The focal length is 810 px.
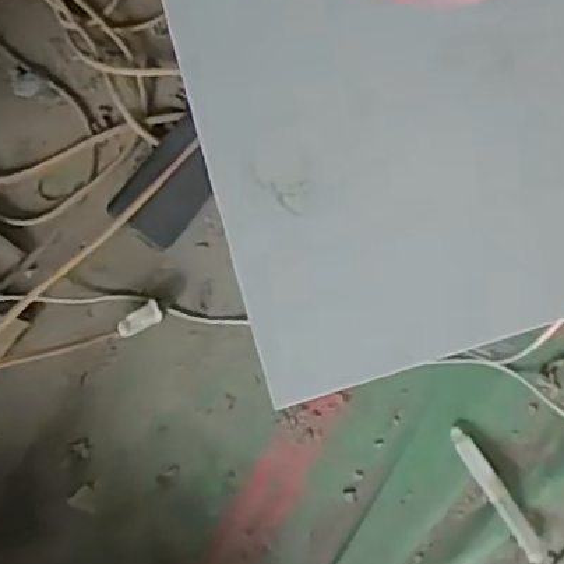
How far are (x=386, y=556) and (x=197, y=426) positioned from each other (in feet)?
0.724

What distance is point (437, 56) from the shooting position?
47.1 cm

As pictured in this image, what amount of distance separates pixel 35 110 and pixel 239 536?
489 millimetres

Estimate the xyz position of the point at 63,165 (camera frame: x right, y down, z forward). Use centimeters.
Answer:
(-22.8, -12.5, 87.9)

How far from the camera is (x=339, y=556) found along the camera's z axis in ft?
2.613

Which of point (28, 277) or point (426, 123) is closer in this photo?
point (426, 123)

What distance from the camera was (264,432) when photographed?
32.62 inches

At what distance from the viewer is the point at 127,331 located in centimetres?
82.0

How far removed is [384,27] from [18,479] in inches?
23.08

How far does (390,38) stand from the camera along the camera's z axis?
1.549 ft

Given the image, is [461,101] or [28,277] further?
[28,277]

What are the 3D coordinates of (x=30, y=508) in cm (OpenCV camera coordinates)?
(-23.8, 21.5, 83.5)

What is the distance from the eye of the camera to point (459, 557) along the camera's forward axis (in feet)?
2.587

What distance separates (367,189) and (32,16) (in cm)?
59.7

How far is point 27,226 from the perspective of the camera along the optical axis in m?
0.867

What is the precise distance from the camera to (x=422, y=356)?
44.8 centimetres

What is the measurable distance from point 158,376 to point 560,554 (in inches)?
16.87

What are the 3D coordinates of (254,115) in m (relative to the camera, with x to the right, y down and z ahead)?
(-0.015, -0.096, 0.465)

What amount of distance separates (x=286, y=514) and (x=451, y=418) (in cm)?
18.6

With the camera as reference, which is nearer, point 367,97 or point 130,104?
point 367,97

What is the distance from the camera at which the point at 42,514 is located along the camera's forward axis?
833 mm
